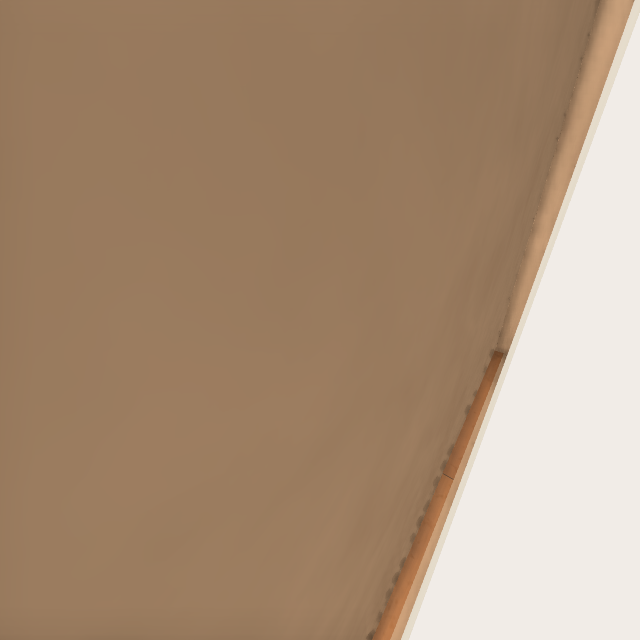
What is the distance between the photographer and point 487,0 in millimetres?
239

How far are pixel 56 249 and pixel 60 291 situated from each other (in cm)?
1.1

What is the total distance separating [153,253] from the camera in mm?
94

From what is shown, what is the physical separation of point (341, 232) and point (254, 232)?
0.07 metres

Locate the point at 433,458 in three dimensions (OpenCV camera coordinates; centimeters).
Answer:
(34.6, 42.2, 88.9)

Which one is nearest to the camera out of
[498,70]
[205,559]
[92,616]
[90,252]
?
[90,252]

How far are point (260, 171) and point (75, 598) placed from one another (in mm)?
175

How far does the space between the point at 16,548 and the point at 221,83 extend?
0.16 meters

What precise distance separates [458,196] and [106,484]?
0.38 metres

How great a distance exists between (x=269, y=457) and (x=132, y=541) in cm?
7.7

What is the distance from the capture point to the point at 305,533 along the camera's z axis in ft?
0.86

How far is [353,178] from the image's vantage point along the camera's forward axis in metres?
0.17

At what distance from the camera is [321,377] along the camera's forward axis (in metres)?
0.20

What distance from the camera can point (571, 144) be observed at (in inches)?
41.89

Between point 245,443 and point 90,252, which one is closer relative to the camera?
point 90,252

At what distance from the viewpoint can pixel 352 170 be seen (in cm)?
16.3

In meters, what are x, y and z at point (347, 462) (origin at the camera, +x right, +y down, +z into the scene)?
(0.028, 0.144, 0.296)

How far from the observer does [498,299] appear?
41.30 inches

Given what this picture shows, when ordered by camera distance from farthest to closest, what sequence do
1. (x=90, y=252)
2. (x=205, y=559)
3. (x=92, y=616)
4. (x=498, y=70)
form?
(x=498, y=70), (x=205, y=559), (x=92, y=616), (x=90, y=252)

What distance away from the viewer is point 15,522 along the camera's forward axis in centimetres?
8.6

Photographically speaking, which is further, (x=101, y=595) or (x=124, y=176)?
(x=101, y=595)

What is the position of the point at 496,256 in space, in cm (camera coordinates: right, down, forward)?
(42.3, -15.2, 69.9)

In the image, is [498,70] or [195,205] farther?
[498,70]
